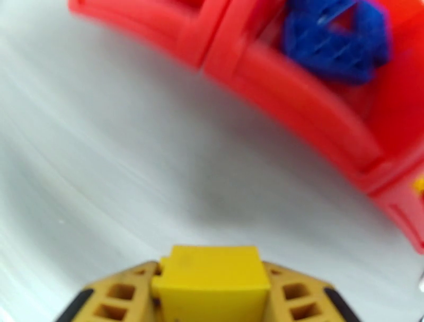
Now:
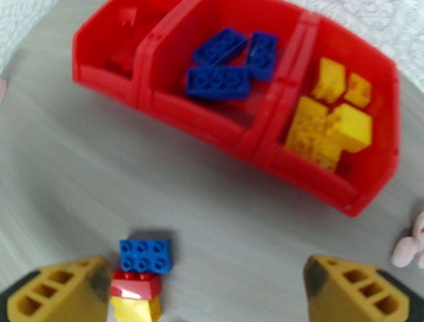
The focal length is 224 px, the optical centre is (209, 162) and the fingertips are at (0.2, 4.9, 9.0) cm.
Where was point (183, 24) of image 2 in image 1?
out of view
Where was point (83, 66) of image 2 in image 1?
out of view
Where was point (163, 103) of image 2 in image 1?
[261, 68]
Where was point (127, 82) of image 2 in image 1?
[184, 16]
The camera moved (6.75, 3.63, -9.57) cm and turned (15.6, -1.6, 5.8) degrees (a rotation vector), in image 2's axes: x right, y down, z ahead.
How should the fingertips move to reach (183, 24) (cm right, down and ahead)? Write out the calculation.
Same point in image 1: out of view, so can't triangulate
Estimated depth ≈ 18.3 cm
Right of the camera ≈ -2.6 cm
Down from the camera ≈ -13.5 cm
Offset = (right, down, depth) - fingertips = (-2.6, -13.5, 18.3) - (0.2, 4.9, 9.0) = (-2.8, -18.4, 9.3) cm
Between the fingers? no
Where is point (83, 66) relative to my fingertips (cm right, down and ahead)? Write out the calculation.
Same point in image 1: out of view, so can't triangulate
Estimated depth ≈ 21.5 cm
Right of the camera ≈ -15.3 cm
Down from the camera ≈ -11.5 cm
Offset = (right, down, depth) - fingertips = (-15.3, -11.5, 21.5) - (0.2, 4.9, 9.0) = (-15.5, -16.4, 12.5) cm
Between the fingers? no
